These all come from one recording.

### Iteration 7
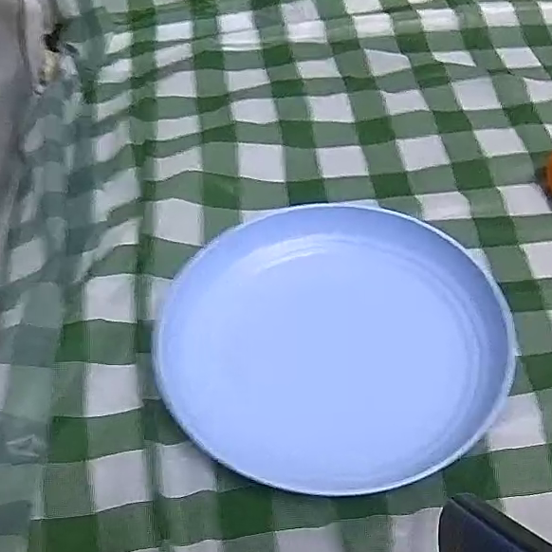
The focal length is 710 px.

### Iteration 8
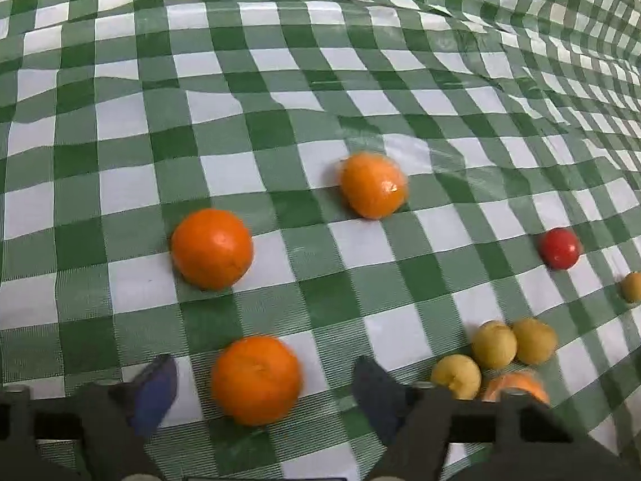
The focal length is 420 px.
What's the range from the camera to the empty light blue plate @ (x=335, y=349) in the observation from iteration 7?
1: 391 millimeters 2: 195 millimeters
1
